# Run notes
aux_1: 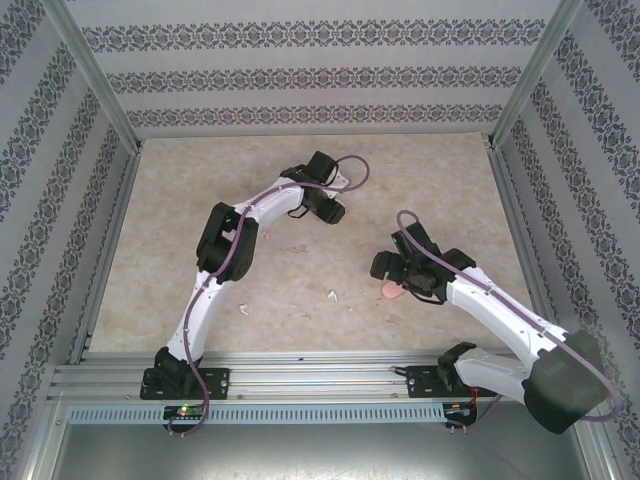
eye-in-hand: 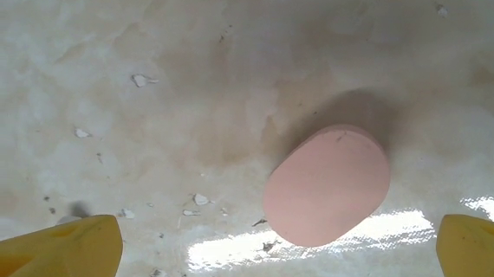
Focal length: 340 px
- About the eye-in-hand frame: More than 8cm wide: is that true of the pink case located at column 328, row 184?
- No
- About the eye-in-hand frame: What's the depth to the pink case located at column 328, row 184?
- 14.1cm
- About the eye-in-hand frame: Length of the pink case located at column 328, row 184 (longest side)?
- 5.9cm
